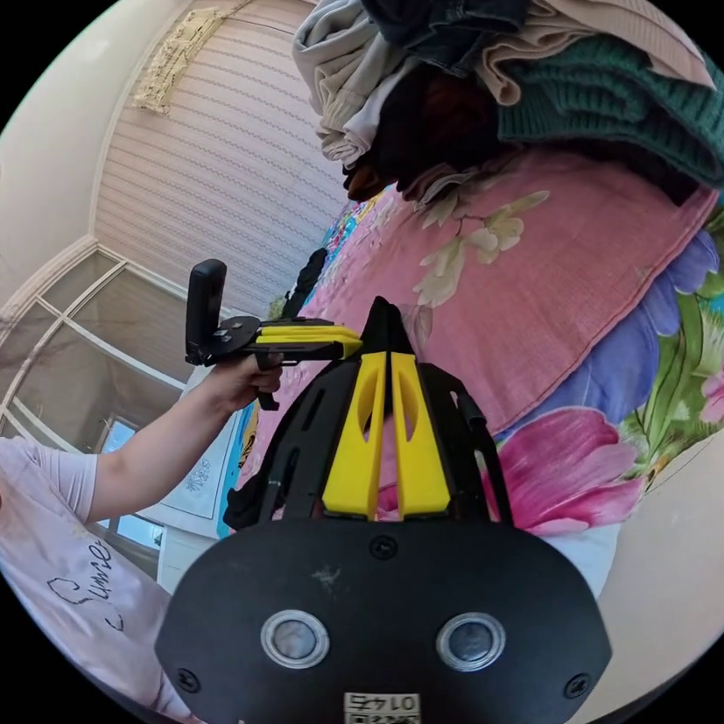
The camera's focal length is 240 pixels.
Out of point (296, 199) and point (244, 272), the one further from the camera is point (244, 272).
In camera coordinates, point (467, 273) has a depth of 20 centimeters.
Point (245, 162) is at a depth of 144 centimeters.
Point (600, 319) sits 9 centimeters from the camera.
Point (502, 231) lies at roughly 17 centimeters from the camera.
